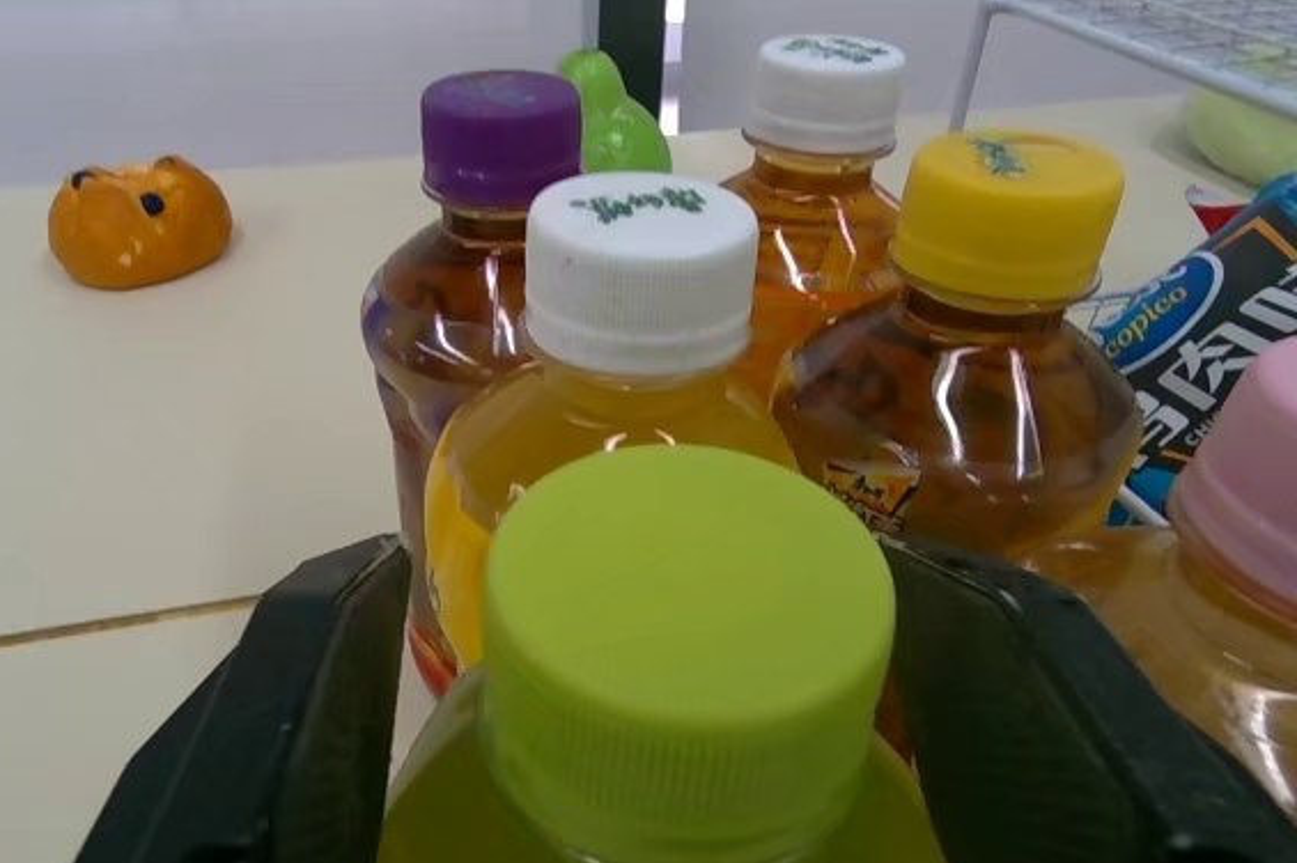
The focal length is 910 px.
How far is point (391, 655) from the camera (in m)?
0.092
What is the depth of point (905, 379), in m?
0.140
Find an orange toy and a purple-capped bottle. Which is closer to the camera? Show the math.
Orange toy: at (131, 223), depth ~ 41.9 cm
Purple-capped bottle: at (499, 129), depth ~ 15.1 cm
Compare the depths: 15.1 < 41.9
Closer: purple-capped bottle
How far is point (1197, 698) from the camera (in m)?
0.083
